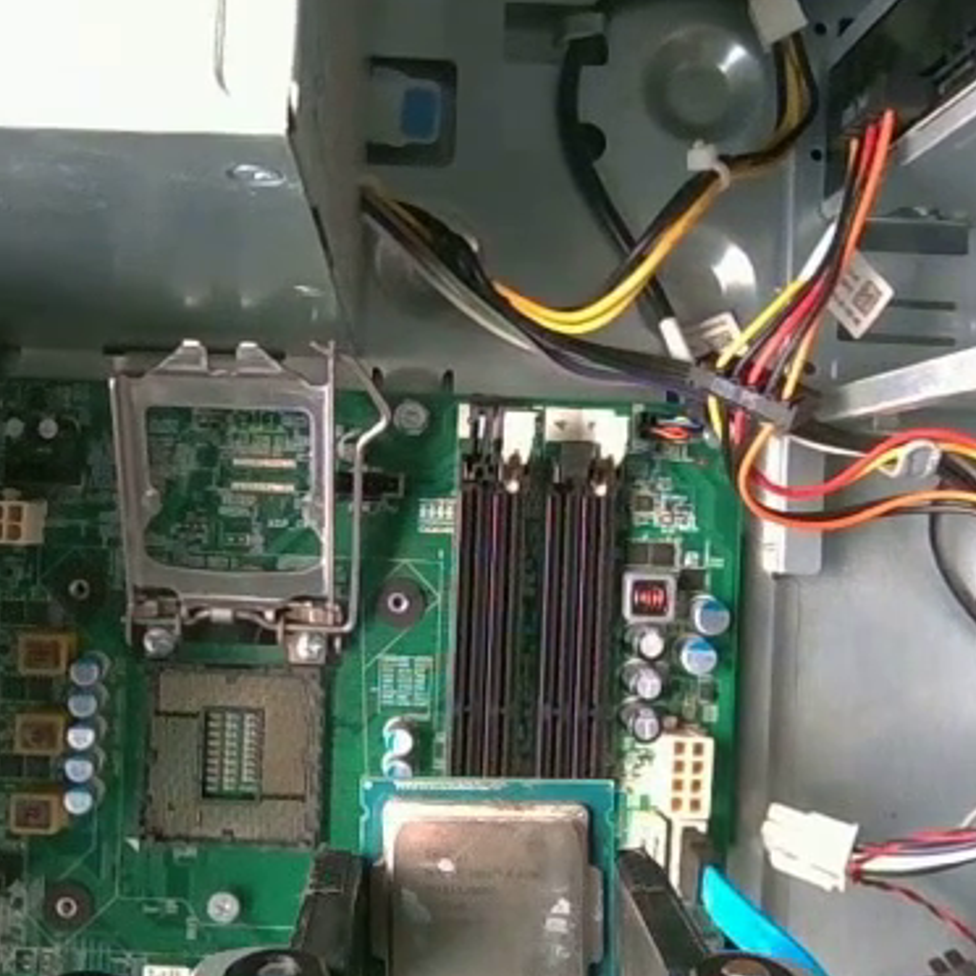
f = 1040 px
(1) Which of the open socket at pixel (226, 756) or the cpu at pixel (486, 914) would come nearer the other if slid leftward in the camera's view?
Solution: the cpu
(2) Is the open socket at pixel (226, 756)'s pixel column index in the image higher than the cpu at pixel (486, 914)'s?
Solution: no
